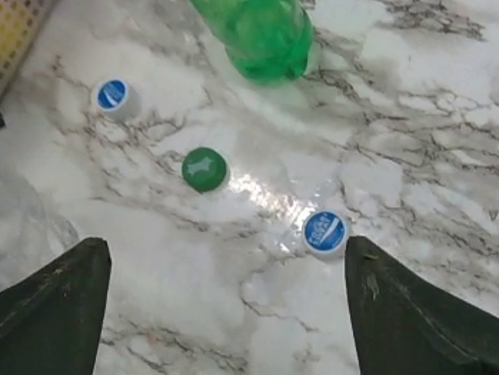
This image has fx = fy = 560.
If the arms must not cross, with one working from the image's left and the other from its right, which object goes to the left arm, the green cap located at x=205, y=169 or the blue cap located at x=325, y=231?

The green cap.

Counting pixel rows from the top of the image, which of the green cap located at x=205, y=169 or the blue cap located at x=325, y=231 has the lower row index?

The green cap.

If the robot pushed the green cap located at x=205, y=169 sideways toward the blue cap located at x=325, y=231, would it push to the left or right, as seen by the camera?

Right.

